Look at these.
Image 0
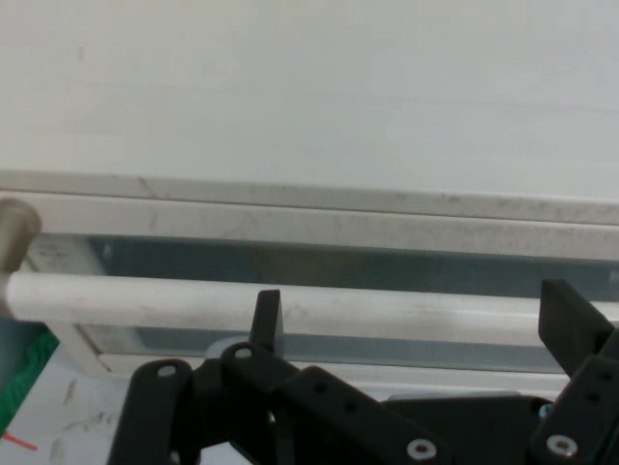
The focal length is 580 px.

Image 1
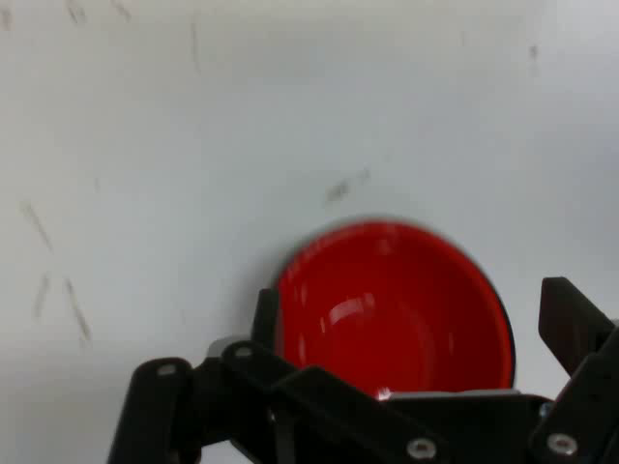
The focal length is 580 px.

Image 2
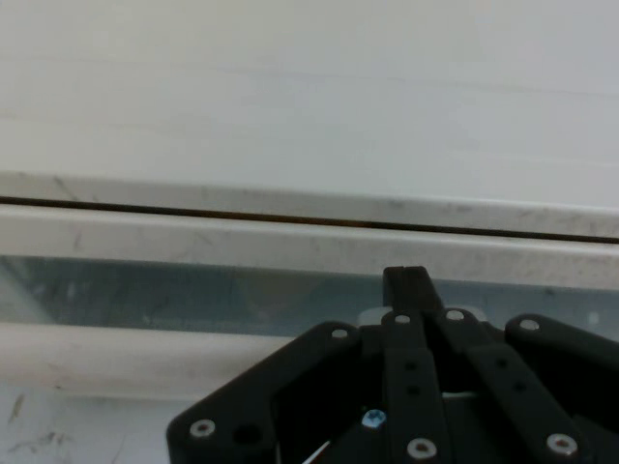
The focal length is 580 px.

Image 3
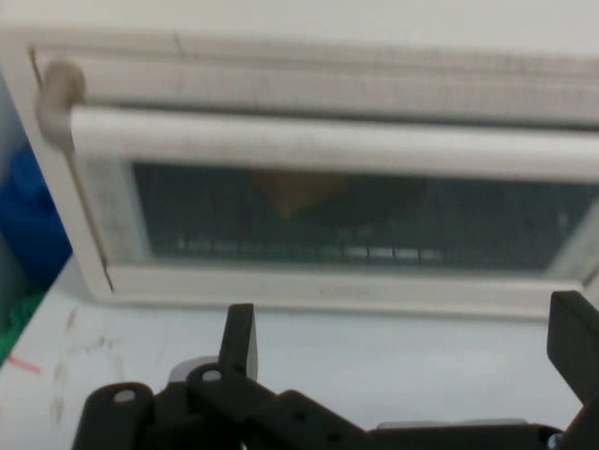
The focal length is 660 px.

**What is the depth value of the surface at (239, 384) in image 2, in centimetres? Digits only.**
12.2

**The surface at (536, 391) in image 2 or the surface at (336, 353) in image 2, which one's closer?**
surface at (536, 391) in image 2

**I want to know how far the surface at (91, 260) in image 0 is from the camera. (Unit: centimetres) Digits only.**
32.6

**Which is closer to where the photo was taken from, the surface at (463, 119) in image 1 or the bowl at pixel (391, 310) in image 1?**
bowl at pixel (391, 310) in image 1

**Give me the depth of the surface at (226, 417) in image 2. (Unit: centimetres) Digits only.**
11.1

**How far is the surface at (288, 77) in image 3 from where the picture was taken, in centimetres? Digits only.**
37.1

